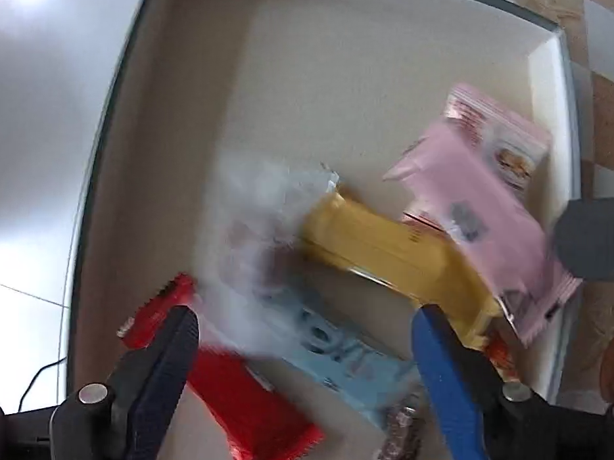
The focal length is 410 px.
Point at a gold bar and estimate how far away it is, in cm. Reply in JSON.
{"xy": [393, 261], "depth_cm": 15.5}
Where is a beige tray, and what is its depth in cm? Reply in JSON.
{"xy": [314, 38], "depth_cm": 19.1}
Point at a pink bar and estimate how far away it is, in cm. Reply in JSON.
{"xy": [478, 222], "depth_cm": 14.3}
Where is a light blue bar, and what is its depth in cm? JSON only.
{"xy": [340, 347], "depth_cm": 15.7}
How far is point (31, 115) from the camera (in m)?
0.20
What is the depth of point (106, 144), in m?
0.15
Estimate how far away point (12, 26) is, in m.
0.20
